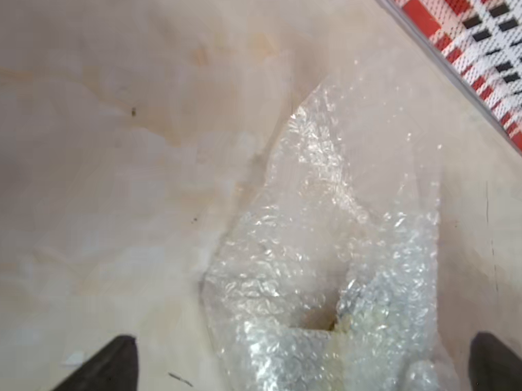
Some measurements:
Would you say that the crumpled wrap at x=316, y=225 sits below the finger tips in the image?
No
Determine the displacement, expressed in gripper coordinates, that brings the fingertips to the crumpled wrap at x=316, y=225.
Right by 1.3 cm, down by 6.2 cm, forward by 13.4 cm
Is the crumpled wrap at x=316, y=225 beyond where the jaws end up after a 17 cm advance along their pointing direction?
No
